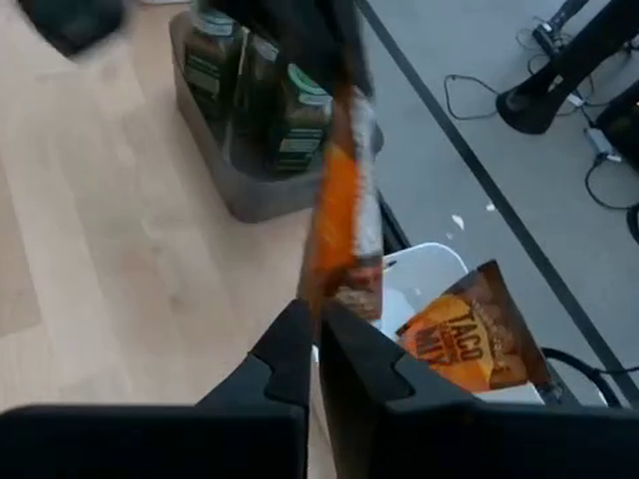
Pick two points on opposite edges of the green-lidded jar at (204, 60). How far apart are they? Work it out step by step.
Actual span ≈ 4.7 cm
Edges: (185, 57), (237, 65)
Span in pixels = √((237 − 185)² + (65 − 57)²) = 53 px
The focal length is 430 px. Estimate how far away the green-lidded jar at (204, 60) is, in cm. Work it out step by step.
Distance = focal length × actual span / span in pixels = 430 × 4.7 / 53 = 38.1 cm
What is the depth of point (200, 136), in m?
0.405
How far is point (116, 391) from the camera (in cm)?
31.6
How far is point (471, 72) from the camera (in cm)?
198.4
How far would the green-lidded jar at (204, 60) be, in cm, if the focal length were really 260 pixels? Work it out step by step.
Distance = focal length × actual span / span in pixels = 260 × 4.7 / 53 = 23.1 cm
